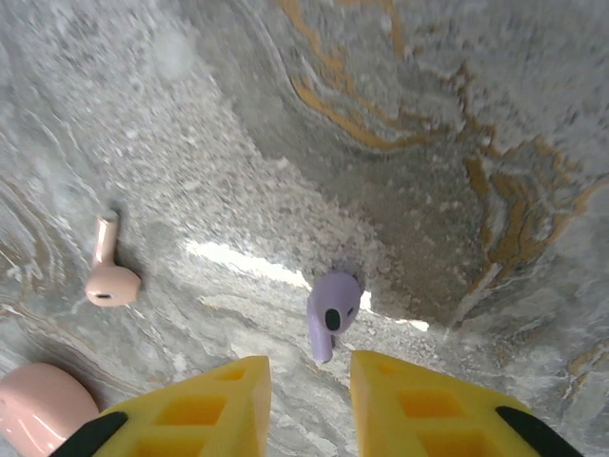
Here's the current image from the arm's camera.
- Up/down to aim the gripper at the lilac earbud (camera frame): up
